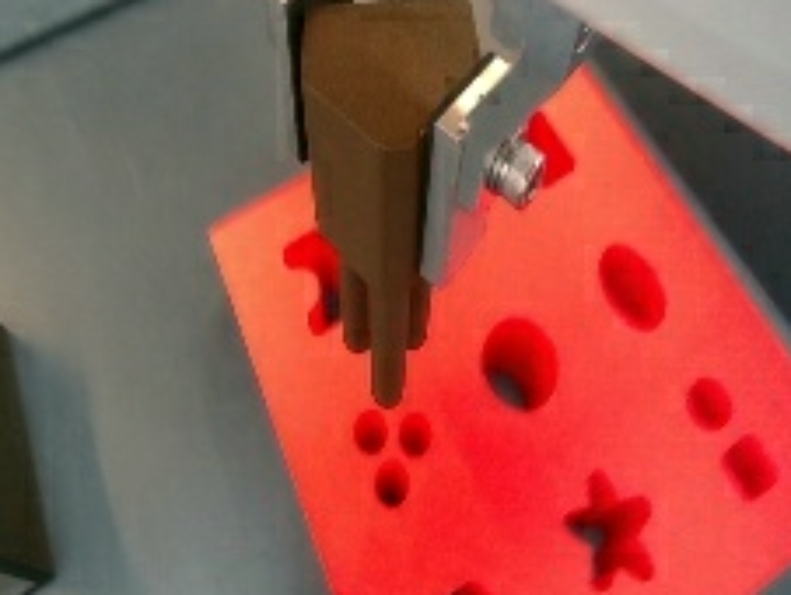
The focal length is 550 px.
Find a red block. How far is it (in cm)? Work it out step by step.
Location: (596, 456)
Edge pixels: (305, 514), (771, 333)
Apparent span = √((771 − 305)² + (514 − 333)²) = 500 px
Physical span ≈ 23.2 cm
Depth = focal length × physical span / apparent span = 550 × 23.2 / 500 = 25.5 cm
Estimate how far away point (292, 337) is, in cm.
26.5
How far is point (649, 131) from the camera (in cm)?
36.3
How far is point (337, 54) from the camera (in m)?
0.119
